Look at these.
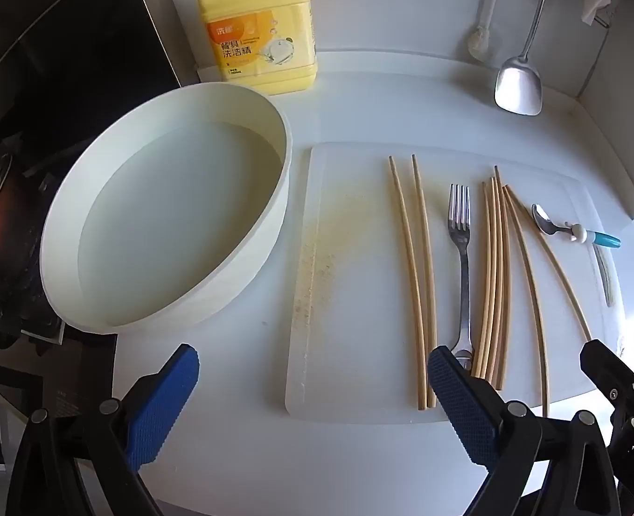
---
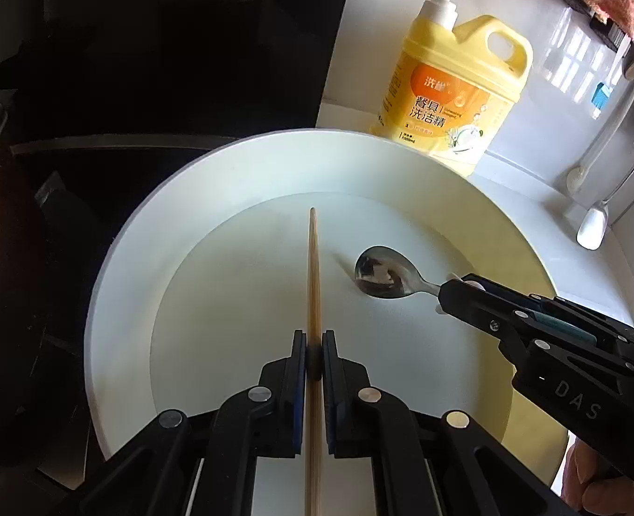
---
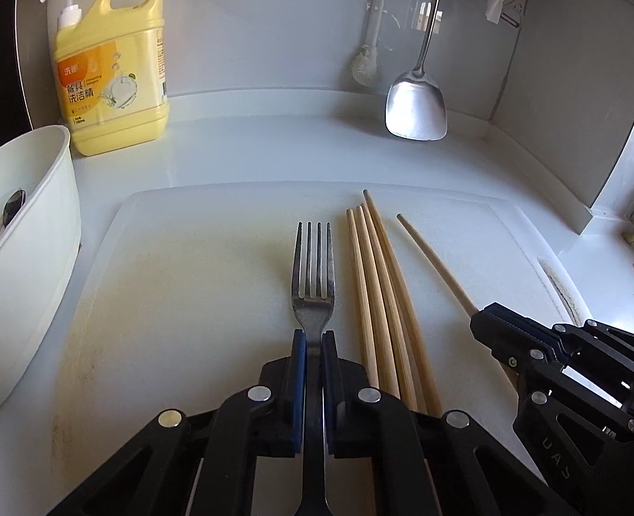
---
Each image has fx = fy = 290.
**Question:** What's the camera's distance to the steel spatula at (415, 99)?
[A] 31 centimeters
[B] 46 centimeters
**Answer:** [A]

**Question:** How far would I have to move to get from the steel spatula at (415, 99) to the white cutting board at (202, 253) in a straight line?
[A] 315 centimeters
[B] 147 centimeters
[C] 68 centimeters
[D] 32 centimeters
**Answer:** [D]

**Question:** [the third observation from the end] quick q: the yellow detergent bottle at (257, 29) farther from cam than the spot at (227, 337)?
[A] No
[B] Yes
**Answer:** [B]

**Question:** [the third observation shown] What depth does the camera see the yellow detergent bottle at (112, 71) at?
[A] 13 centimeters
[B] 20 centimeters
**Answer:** [B]

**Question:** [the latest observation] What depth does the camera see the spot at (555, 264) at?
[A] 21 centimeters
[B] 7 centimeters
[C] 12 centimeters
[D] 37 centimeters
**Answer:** [A]

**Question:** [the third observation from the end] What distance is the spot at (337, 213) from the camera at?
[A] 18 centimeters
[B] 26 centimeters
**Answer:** [B]

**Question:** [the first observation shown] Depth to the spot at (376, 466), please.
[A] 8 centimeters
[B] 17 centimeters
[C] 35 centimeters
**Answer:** [B]

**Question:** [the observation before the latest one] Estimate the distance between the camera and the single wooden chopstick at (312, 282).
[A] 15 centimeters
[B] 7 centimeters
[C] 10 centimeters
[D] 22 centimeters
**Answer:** [A]

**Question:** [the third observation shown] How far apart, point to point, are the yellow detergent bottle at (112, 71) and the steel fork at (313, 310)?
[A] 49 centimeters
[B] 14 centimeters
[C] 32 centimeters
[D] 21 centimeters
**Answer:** [C]

